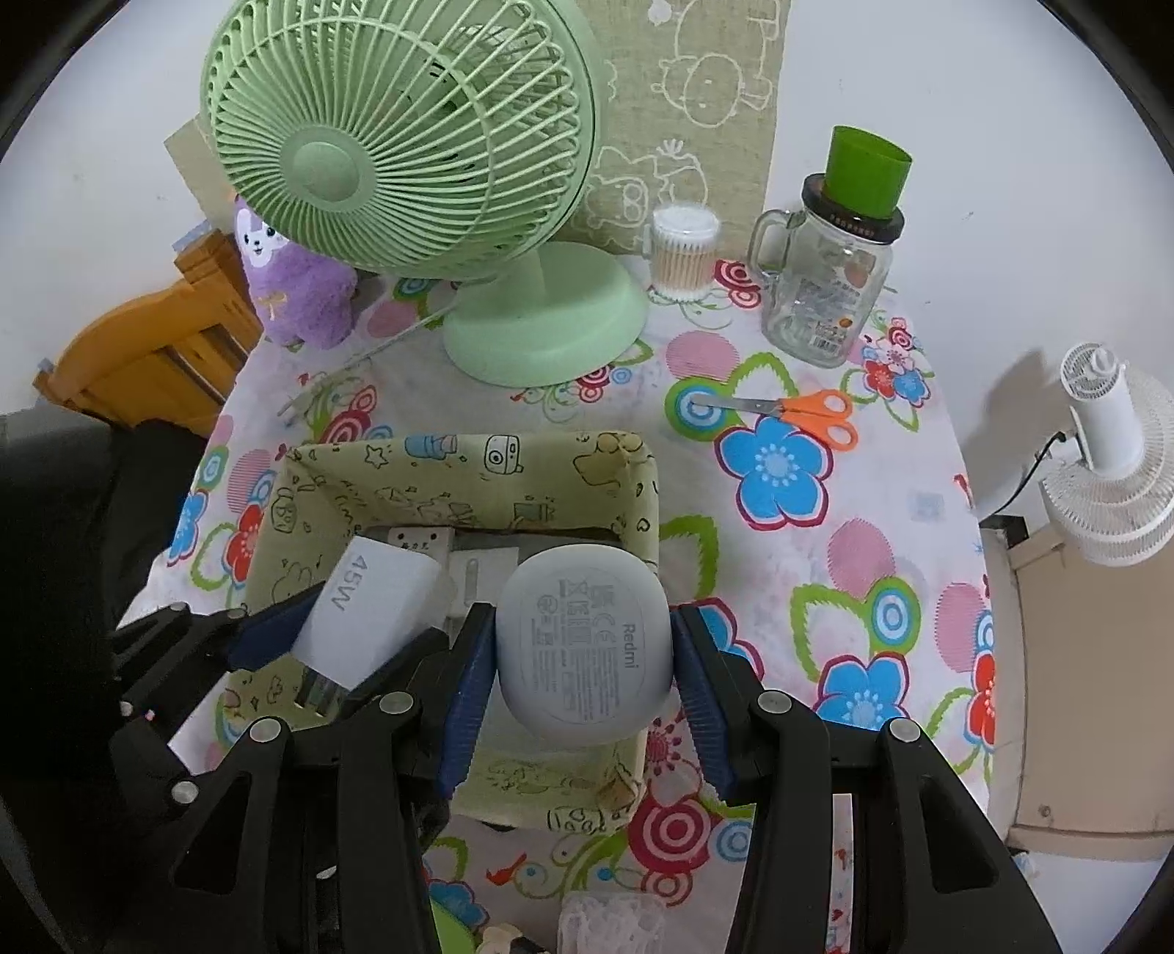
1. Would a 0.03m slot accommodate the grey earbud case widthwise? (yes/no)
no
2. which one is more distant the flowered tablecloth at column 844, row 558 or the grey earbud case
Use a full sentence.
Comparing the grey earbud case and the flowered tablecloth, the more distant object is the flowered tablecloth.
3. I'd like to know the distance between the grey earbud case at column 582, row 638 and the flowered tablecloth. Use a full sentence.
The Euclidean distance from the grey earbud case to the flowered tablecloth measures 0.222m.
